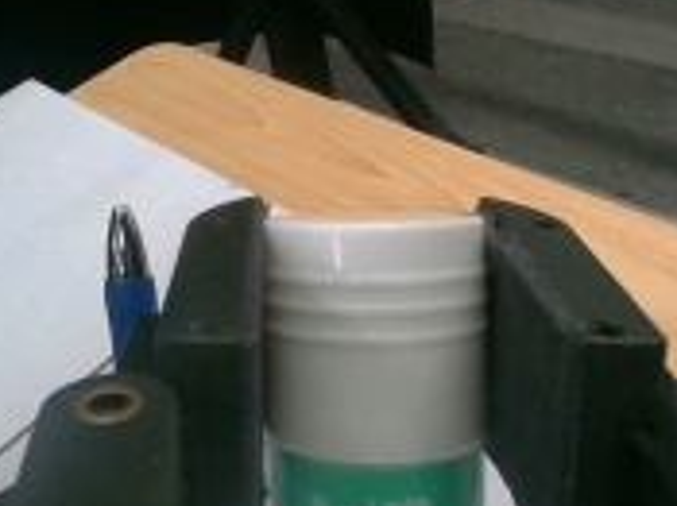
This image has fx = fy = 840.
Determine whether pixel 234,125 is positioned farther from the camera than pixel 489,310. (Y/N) Y.
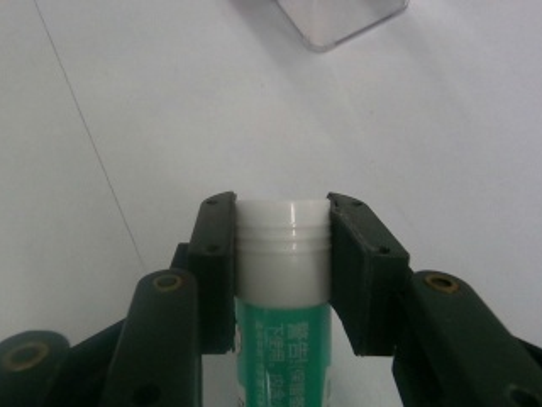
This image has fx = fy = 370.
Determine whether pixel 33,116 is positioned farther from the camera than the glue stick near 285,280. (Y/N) Y.
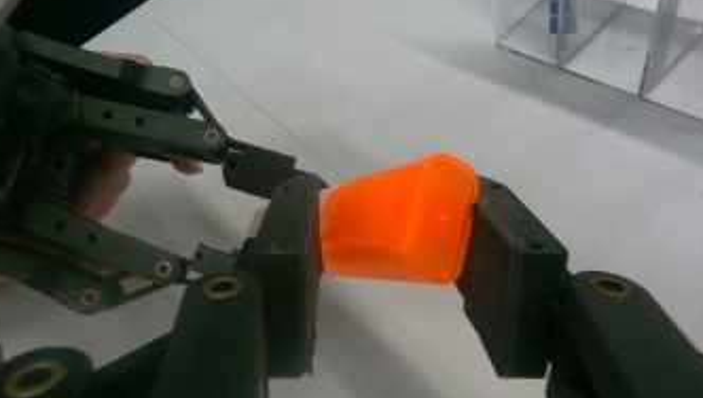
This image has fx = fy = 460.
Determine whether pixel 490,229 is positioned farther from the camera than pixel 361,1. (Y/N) N.
